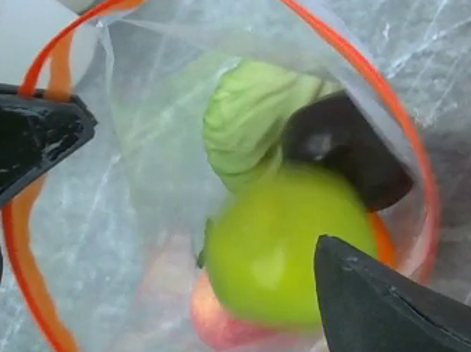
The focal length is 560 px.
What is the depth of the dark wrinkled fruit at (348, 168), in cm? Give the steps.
Real size ≈ 6.4 cm
Edges: (301, 109), (381, 209)
Apparent size = √((381 - 301)² + (209 - 109)²) = 128 px
Depth = focal length × real size / apparent size = 560 × 6.4 / 128 = 28.0 cm
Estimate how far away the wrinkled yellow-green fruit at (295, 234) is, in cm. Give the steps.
Real size ≈ 8.9 cm
Edges: (233, 313), (341, 177)
Apparent size = √((341 - 233)² + (313 - 177)²) = 174 px
Depth = focal length × real size / apparent size = 560 × 8.9 / 174 = 28.6 cm
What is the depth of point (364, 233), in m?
0.272
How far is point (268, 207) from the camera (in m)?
0.277
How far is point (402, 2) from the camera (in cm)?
36.0
